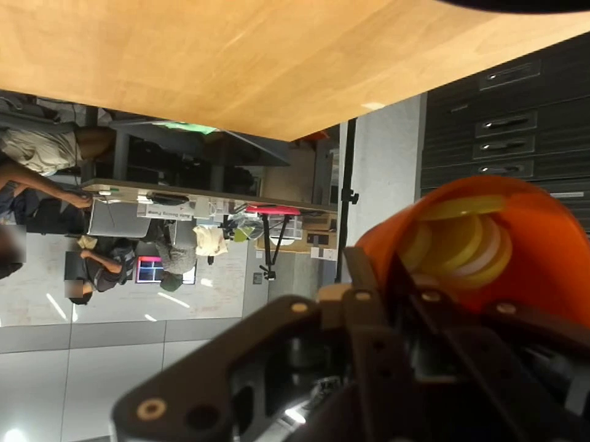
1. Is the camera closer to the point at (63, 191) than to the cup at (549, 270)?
no
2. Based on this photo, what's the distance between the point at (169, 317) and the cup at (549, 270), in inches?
209.0 in
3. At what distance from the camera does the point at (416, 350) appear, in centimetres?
12.7 cm
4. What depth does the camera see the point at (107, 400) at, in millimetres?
4785 mm
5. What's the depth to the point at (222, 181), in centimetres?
288.0 cm
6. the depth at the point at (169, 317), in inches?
202.4 in
